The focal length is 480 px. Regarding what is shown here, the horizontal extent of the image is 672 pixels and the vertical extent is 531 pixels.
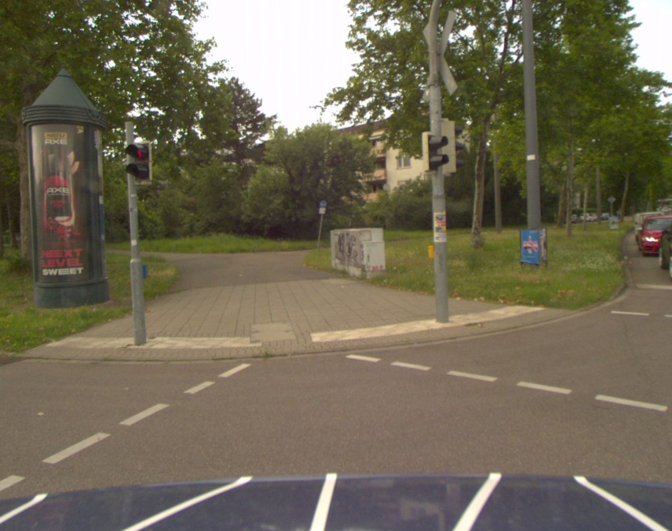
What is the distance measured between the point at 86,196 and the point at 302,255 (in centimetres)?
1527

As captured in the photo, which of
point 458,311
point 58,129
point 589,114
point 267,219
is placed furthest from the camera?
point 267,219

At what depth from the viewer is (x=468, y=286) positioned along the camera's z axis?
1097 cm

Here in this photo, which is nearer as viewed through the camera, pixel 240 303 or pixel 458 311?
pixel 458 311

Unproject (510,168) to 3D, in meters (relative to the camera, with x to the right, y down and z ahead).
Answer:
(17.07, -9.55, 47.04)

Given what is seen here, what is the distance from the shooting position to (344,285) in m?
13.7

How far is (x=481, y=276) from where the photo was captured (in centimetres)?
1261

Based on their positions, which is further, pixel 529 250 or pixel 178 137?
pixel 178 137

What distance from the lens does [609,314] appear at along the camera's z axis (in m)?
8.35

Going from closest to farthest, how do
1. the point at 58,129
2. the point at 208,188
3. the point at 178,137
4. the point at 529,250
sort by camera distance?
the point at 58,129, the point at 529,250, the point at 178,137, the point at 208,188

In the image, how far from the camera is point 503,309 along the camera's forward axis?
907cm

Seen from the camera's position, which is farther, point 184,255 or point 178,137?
point 184,255

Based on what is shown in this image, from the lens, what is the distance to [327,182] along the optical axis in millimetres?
34089

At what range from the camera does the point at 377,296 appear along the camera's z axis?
11351 mm

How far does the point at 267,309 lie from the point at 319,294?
81.7 inches

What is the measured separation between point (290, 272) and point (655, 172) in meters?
56.8

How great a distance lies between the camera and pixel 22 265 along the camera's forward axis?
53.2 feet

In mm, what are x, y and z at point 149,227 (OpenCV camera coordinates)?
(-15750, -3285, 40564)

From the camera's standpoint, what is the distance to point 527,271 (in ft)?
41.4

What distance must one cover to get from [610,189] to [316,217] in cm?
4461

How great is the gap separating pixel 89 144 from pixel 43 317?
12.5 feet

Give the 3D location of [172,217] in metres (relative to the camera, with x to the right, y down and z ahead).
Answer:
(-13.65, -4.02, 39.91)

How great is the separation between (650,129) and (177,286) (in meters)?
37.1
